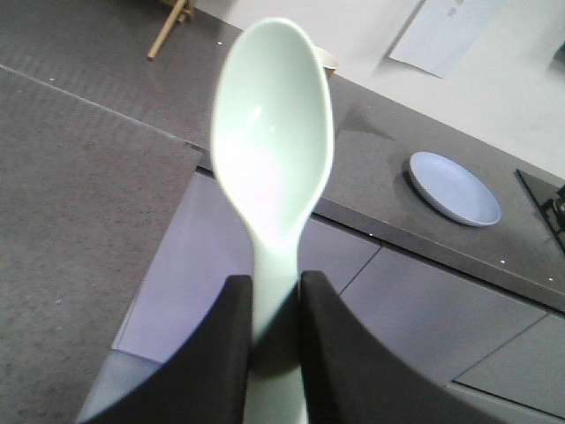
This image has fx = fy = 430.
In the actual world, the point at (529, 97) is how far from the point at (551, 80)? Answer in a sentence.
The distance of the point at (529, 97) from the point at (551, 80) is about 6.8 centimeters.
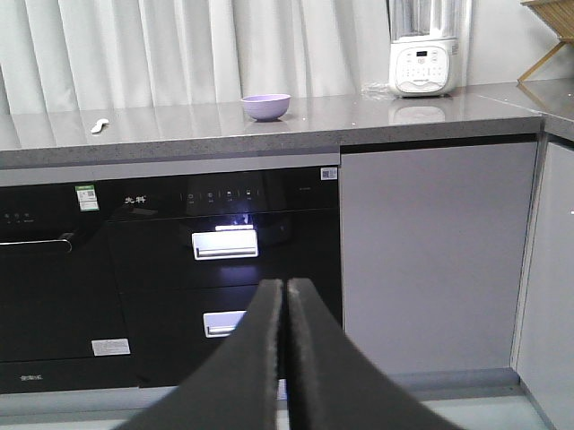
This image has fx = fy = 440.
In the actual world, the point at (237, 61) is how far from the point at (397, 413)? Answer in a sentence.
The distance of the point at (237, 61) from the point at (397, 413) is about 160.5 centimeters.
